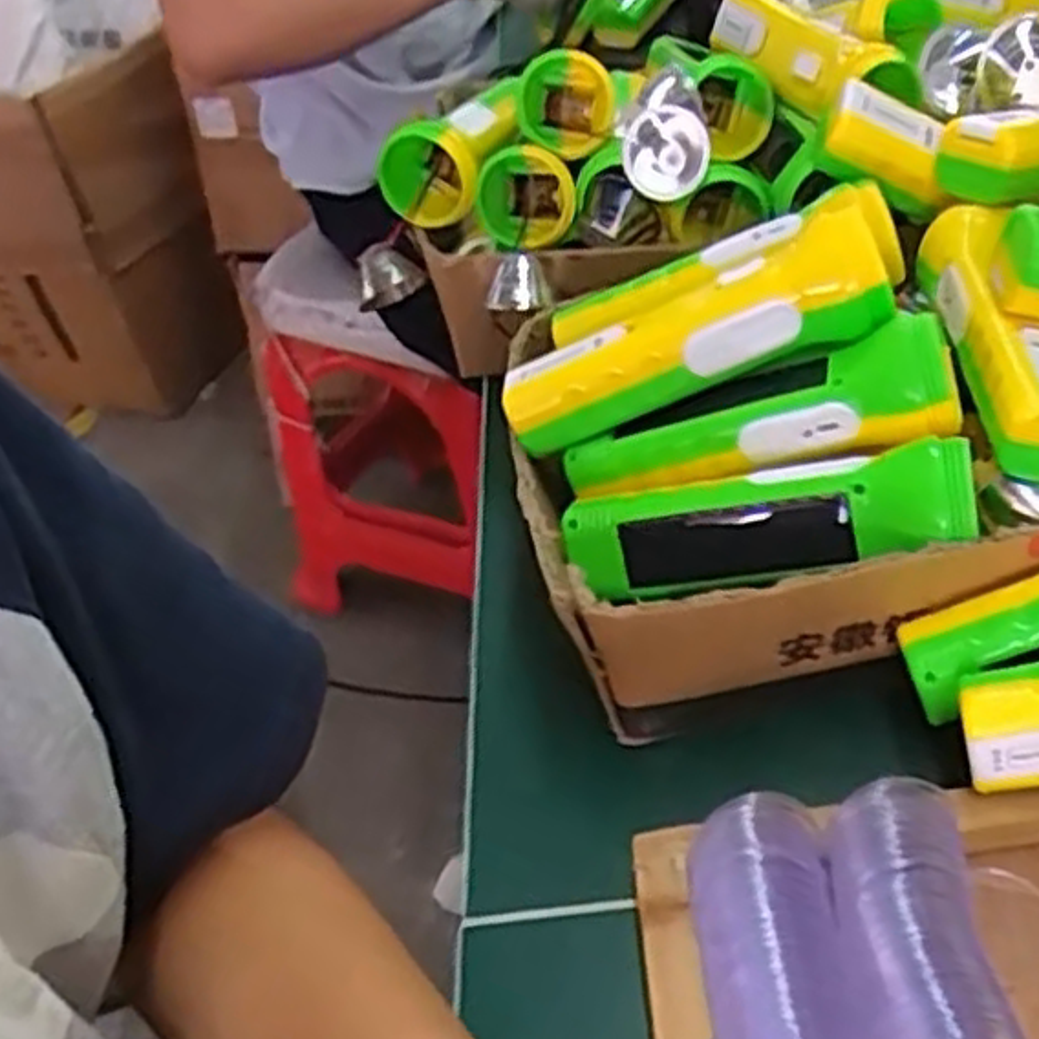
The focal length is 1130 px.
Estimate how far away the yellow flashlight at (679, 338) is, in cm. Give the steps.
Opposite edges: (507, 416), (896, 241)
Physical size: about 17.7 cm
Size in pixels = sqrt((896 - 507)^2 + (416 - 241)^2) = 427 px
Distance = focal length * physical size / size in pixels = 1130 * 17.7 / 427 = 46.8 cm
